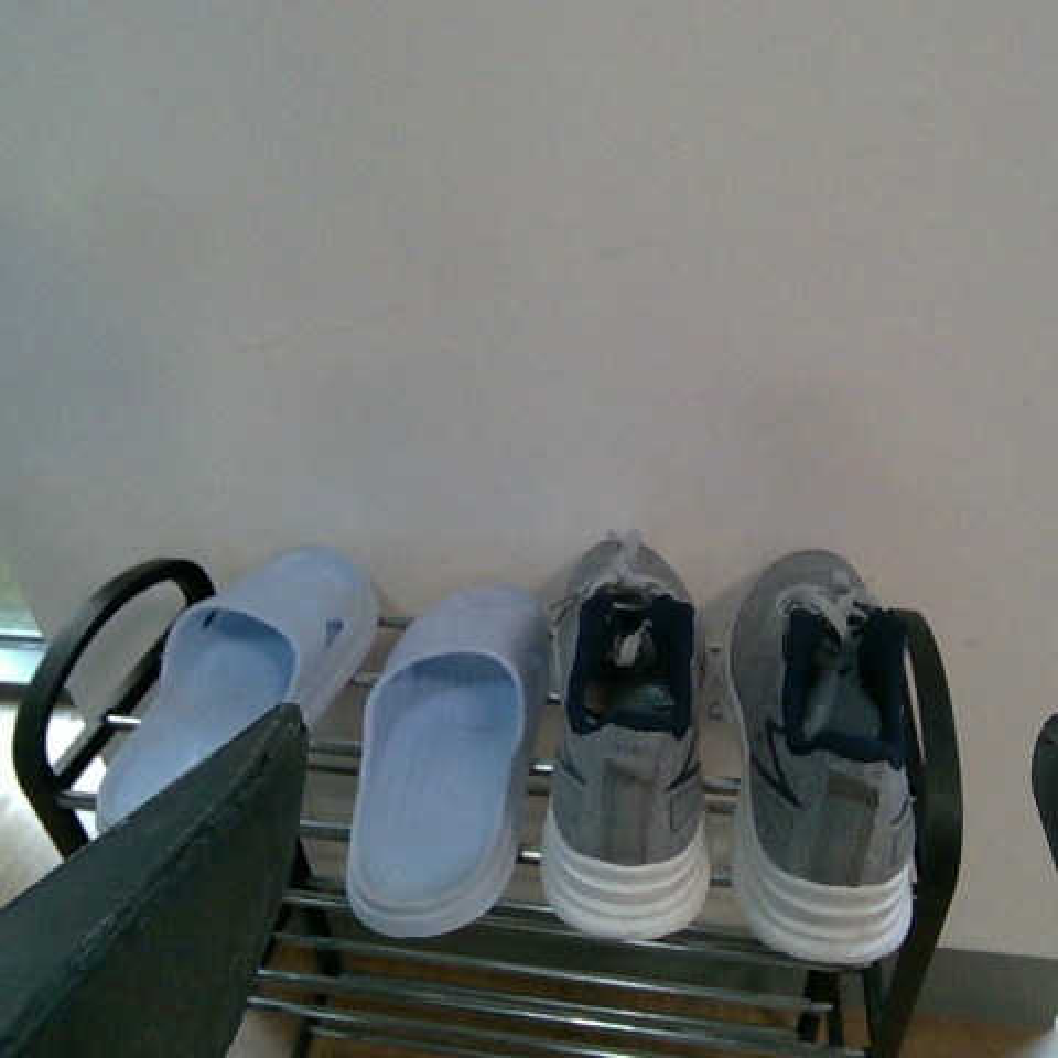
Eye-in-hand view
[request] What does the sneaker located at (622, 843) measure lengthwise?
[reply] ~9.3 inches
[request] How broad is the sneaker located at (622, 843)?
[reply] ~2.6 inches
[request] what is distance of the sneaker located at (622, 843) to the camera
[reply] ~16.8 inches
